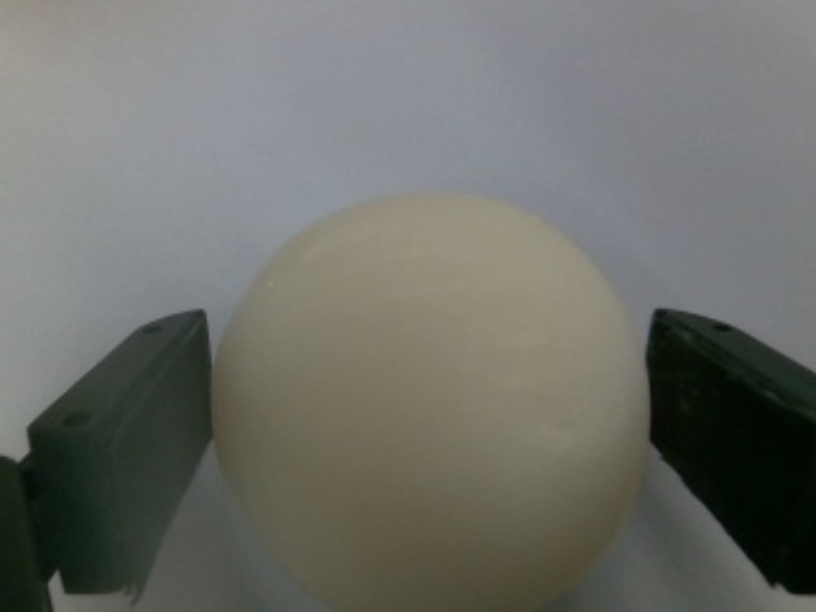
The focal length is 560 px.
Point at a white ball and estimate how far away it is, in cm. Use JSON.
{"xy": [432, 378], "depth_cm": 7.3}
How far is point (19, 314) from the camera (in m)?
0.119
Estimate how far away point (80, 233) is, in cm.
12.0
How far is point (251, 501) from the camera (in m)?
0.074
